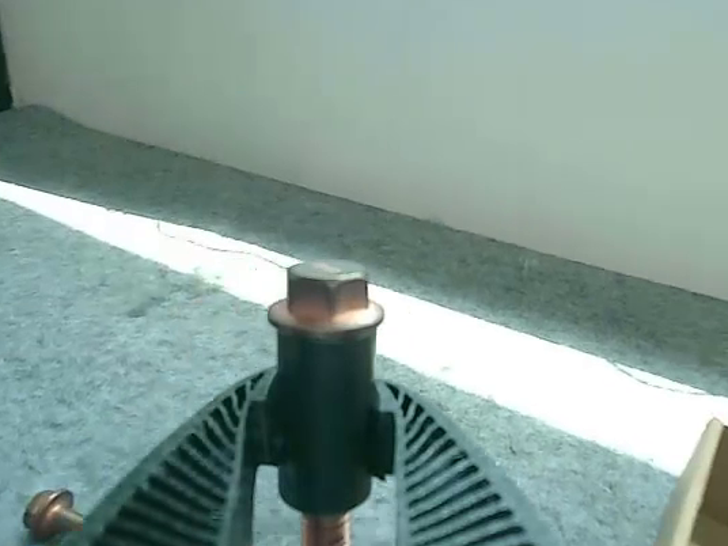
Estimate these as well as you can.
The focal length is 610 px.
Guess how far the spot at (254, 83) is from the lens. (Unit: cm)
55.1cm.
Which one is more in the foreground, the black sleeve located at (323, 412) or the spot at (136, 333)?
The black sleeve located at (323, 412).
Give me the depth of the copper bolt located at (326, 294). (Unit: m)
0.107m.
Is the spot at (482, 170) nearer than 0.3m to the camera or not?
No.
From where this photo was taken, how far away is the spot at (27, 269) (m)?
0.413m.
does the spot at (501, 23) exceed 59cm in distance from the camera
No.
